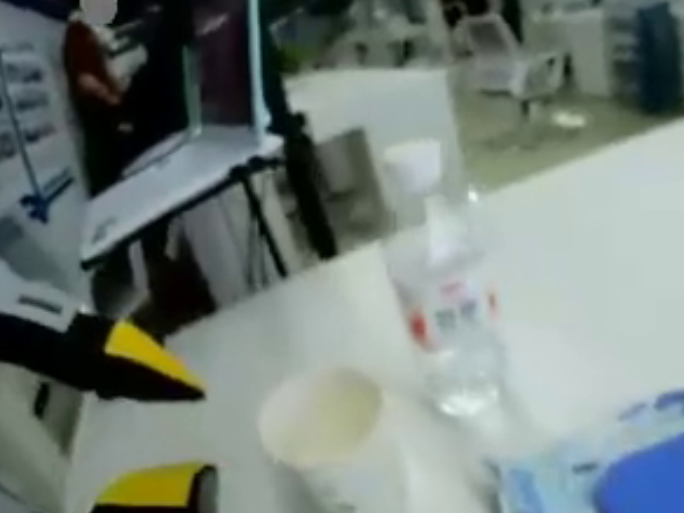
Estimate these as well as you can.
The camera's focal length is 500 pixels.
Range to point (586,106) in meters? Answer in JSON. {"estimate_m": 3.45}
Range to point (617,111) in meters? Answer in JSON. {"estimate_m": 3.18}
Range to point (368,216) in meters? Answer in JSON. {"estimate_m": 2.26}
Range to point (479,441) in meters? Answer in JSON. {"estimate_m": 0.29}
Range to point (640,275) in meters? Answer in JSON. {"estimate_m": 0.37}
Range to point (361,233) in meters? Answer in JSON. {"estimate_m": 2.23}
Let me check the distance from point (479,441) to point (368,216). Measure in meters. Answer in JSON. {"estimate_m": 1.99}
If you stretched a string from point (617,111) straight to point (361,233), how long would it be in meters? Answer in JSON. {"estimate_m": 2.36}
